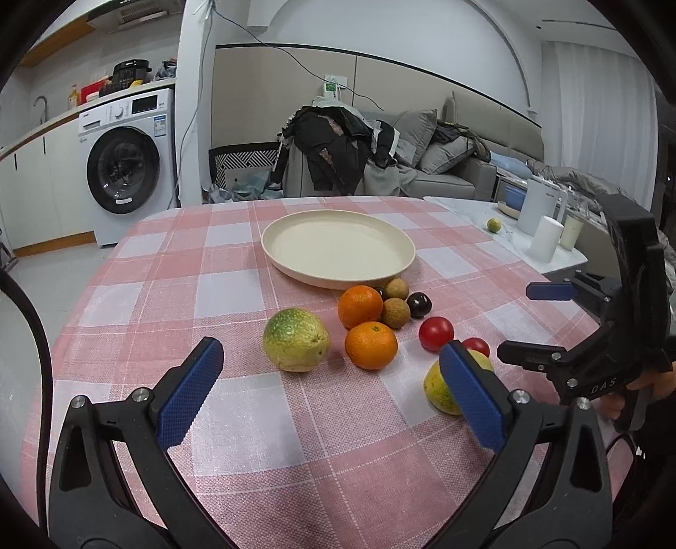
Input: Give the depth of point (430, 330) relative to the camera.
[1] 16 inches [2] 10 inches [3] 6 inches
Output: 2
Input: Along the viewing direction, how far away is point (481, 133)?
[1] 96 inches [2] 185 inches
Output: 1
Input: Checking: how far is point (499, 163) from my camera right now?
[1] 47 inches [2] 28 inches [3] 137 inches [4] 80 inches
Output: 4
Input: Estimate depth: point (243, 462).
[1] 3 inches [2] 10 inches [3] 2 inches [4] 6 inches
Output: 4
